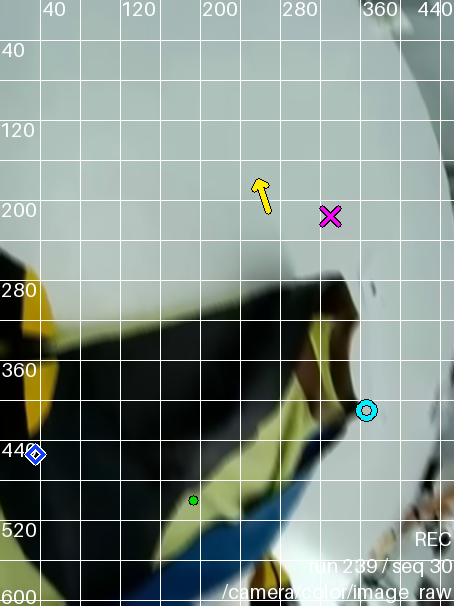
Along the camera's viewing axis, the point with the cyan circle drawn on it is 34.3 centimeters out.
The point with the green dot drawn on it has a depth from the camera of 17.9 centimeters.
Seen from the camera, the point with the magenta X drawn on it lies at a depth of 24.1 centimeters.
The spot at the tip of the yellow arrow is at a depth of 19.0 centimeters.
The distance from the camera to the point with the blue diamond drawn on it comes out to 10.1 centimeters.
